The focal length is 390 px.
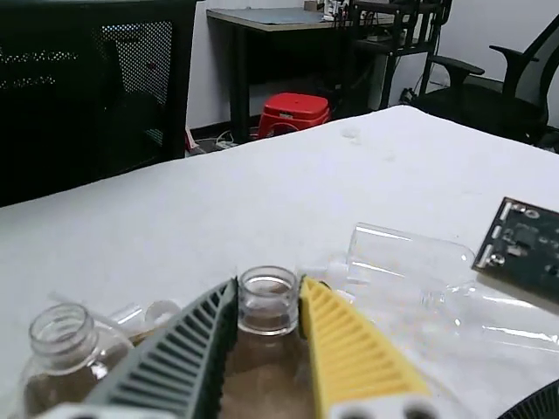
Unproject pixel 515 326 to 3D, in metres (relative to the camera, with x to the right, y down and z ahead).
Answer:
(0.168, 0.083, 0.282)

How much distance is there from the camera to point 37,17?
368 mm

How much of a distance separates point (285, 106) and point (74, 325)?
1548 millimetres

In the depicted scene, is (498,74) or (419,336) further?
(498,74)

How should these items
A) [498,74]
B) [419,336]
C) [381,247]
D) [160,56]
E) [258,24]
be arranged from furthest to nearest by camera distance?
[498,74] > [258,24] > [160,56] > [381,247] > [419,336]

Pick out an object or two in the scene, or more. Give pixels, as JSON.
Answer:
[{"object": "clear bottle", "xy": [268, 306]}]

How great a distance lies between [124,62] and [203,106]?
1.68 meters

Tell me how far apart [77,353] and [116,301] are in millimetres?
173

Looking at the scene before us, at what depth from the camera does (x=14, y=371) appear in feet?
0.80

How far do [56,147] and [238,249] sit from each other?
310 millimetres

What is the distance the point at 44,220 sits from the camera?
37.6 cm

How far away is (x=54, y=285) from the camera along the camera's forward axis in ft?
1.00

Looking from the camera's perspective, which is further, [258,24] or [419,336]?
[258,24]

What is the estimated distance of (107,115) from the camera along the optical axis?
0.52m

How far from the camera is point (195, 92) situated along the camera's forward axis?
2041mm

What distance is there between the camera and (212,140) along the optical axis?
2.20 m

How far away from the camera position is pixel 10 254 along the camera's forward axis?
335 mm

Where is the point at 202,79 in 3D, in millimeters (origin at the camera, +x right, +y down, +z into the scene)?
(-402, -667, 2029)
